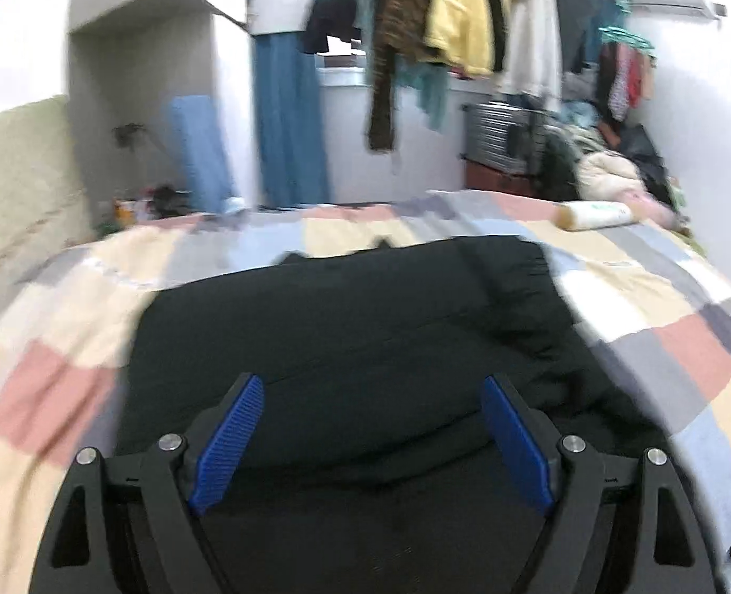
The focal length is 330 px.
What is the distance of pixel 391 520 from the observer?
0.20 metres

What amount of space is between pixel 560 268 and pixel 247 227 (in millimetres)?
665

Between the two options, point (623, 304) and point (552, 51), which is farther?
point (552, 51)

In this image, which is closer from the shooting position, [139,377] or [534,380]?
[139,377]

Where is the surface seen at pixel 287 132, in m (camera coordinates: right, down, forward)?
(-0.470, -0.968, 1.713)

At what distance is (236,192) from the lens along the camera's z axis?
3.724ft

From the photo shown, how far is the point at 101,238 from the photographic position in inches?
32.66

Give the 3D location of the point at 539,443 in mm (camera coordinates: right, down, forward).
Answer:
(45, 39, 70)

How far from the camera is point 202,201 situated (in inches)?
33.43

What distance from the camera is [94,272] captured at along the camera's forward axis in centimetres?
45.0

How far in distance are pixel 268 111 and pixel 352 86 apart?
53.6 centimetres

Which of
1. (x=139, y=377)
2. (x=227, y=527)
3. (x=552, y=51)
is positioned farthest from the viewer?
(x=552, y=51)

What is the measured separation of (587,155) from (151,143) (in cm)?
220.4

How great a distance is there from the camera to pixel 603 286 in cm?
48.2

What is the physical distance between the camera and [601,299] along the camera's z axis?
45.2cm

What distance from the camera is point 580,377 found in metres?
0.25

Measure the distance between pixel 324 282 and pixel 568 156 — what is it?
190.9cm

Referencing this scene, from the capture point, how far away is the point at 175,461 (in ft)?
0.20

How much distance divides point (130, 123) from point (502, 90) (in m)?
1.63

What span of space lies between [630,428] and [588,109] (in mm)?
2012

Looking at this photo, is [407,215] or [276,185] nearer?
[407,215]

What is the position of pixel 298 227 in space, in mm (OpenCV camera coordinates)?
(-145, -150, 682)

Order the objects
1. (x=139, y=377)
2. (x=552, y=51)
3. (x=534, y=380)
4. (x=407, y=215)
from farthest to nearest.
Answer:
(x=552, y=51) > (x=407, y=215) > (x=534, y=380) > (x=139, y=377)
